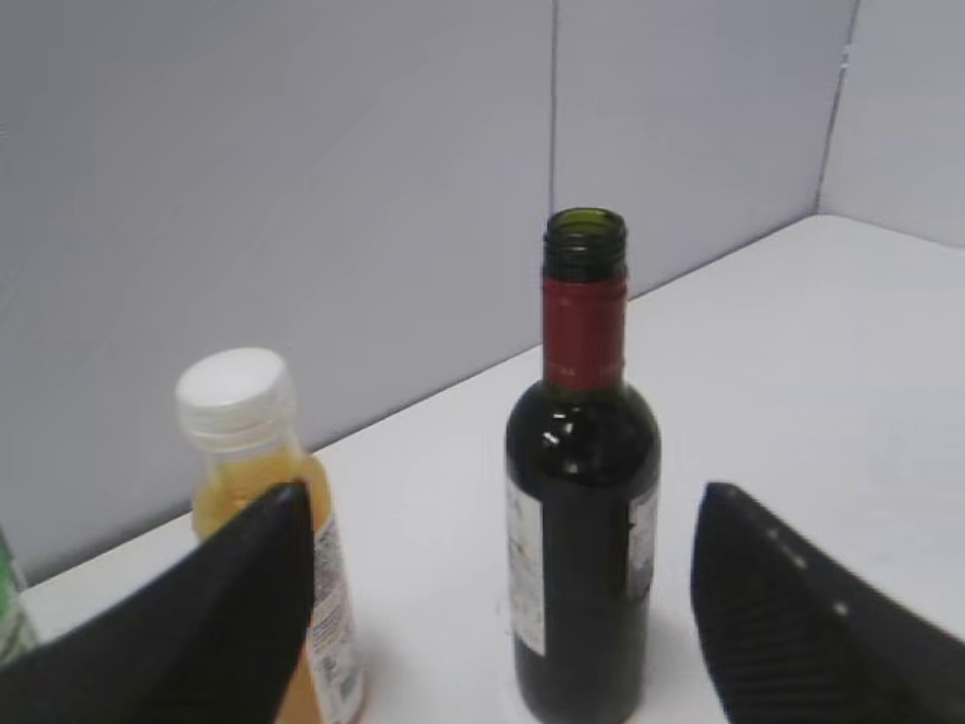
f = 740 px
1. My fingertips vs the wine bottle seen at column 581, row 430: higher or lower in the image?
lower
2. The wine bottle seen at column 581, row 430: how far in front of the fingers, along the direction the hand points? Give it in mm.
133 mm
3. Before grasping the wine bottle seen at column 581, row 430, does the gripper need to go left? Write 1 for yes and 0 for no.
0
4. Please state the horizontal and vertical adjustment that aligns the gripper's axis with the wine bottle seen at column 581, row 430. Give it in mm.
31 mm right / 48 mm down
